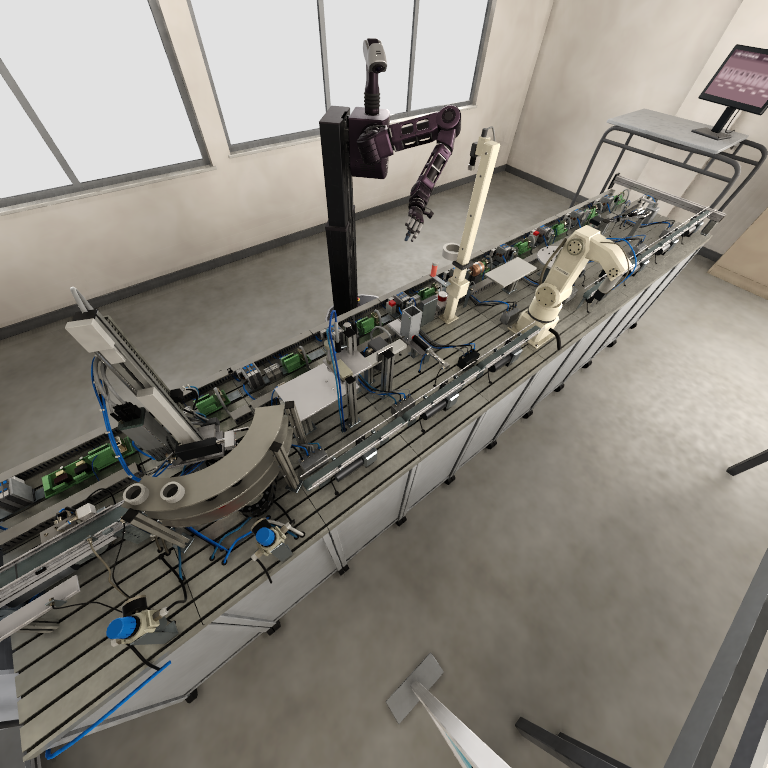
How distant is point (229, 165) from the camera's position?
2.521 meters

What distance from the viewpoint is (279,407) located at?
2.842ft

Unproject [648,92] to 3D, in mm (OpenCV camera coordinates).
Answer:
(2525, -2783, 3136)

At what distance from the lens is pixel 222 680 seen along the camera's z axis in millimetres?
1296

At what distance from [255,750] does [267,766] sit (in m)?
0.064

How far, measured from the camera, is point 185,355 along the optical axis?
2.308 metres

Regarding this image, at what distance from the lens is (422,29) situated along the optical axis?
9.264ft

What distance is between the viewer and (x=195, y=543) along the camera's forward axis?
0.885 m

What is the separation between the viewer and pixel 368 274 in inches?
117.01

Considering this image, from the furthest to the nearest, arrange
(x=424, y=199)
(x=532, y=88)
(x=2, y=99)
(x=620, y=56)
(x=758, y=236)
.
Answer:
(x=532, y=88)
(x=620, y=56)
(x=758, y=236)
(x=2, y=99)
(x=424, y=199)

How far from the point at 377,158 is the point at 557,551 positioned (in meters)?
1.968

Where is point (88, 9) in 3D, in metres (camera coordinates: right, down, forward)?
(-1.566, -1.985, 1.741)

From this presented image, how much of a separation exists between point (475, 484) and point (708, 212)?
213.1cm

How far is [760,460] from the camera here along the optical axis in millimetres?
1761

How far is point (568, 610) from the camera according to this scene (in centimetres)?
147.9

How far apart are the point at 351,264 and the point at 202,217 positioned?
1.603m

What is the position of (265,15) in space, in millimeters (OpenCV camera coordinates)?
(-783, -2435, 2171)

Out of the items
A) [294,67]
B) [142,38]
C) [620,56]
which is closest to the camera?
[142,38]

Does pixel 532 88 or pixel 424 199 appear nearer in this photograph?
pixel 424 199

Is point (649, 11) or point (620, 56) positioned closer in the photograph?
point (649, 11)

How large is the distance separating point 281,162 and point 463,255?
2349 mm

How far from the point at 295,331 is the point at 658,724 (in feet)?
8.941

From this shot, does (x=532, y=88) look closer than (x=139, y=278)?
No
